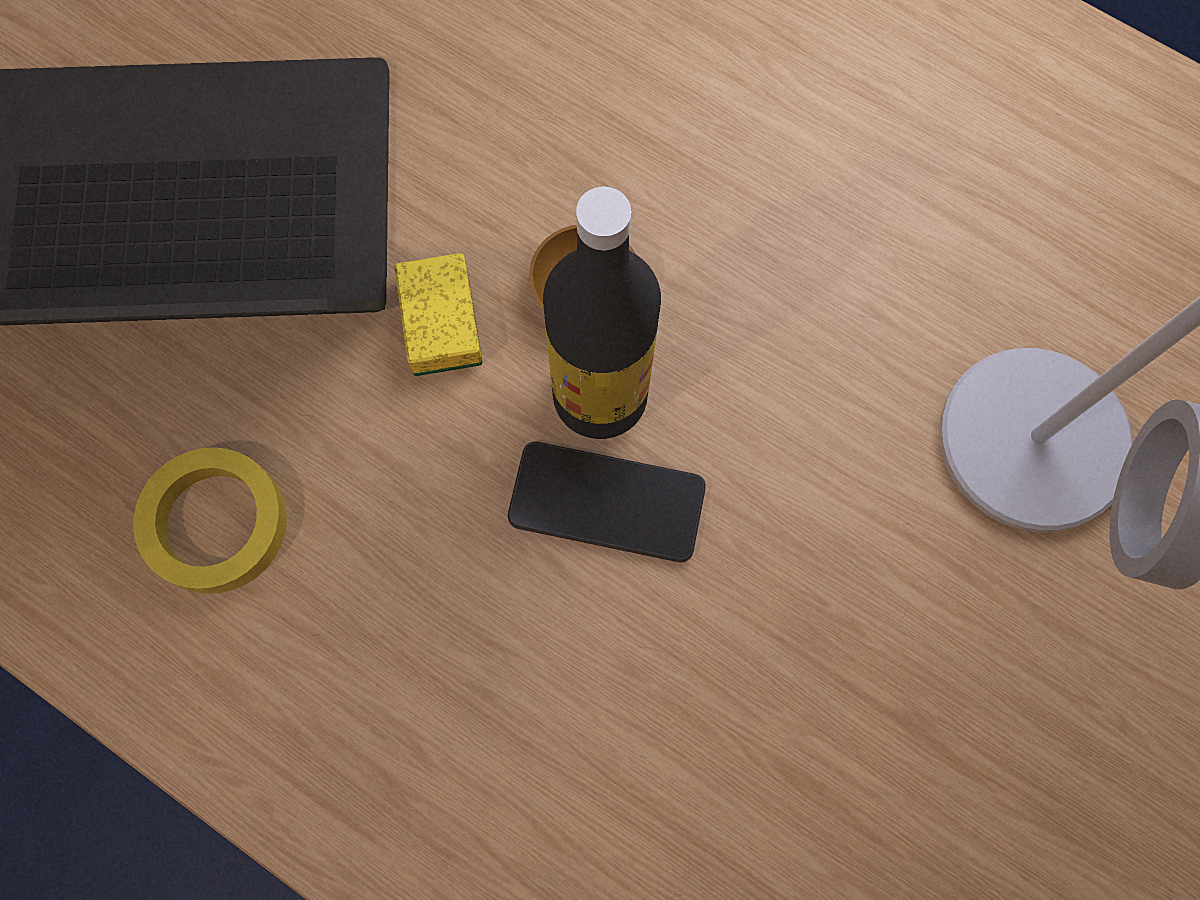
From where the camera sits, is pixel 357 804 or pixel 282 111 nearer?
pixel 357 804

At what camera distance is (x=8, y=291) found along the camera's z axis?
913mm

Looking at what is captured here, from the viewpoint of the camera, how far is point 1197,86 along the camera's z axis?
3.242 feet

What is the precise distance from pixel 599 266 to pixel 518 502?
0.273 metres

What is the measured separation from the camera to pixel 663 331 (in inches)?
36.22

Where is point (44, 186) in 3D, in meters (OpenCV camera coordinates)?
(-0.461, -0.219, 0.939)

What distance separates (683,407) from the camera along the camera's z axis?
0.902 metres

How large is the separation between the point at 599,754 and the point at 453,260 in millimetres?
398

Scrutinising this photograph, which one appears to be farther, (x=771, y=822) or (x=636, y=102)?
(x=636, y=102)

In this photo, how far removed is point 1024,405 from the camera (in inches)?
35.01

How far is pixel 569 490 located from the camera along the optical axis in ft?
2.866

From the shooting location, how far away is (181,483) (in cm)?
86.8

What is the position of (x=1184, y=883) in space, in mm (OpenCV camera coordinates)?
(415, 308, 803)

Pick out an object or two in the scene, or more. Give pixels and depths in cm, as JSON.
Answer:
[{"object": "laptop", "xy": [193, 190], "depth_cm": 93.9}, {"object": "sponge", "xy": [437, 314], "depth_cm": 88.8}]

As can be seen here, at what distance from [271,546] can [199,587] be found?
0.059 m

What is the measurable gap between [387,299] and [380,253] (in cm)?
3.8

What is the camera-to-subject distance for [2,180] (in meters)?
0.942

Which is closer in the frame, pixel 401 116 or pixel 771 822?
pixel 771 822
